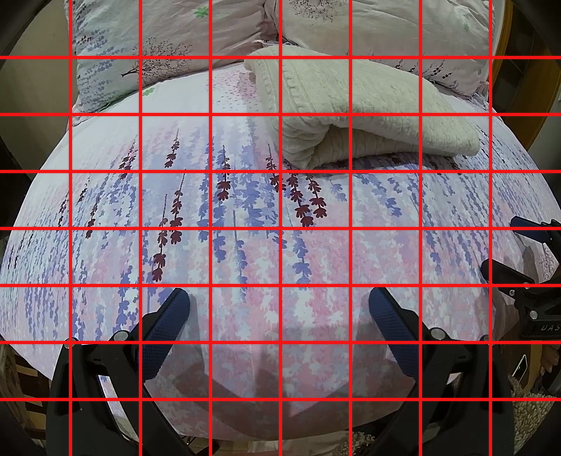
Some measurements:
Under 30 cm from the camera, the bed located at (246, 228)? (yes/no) Yes
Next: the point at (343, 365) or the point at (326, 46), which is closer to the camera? The nearer one is the point at (343, 365).
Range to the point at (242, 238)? I'd say 12.9 cm.
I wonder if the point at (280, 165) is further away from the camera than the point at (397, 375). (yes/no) Yes
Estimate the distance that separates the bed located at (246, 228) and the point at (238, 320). Close to 5.6 cm.
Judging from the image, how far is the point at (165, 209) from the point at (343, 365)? About 15.1 cm apart.
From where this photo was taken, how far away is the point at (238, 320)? That's 10.5 cm.
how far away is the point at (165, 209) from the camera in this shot Somewhere near 14.1 cm.
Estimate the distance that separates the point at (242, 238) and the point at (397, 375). Estimated: 12.3 cm.
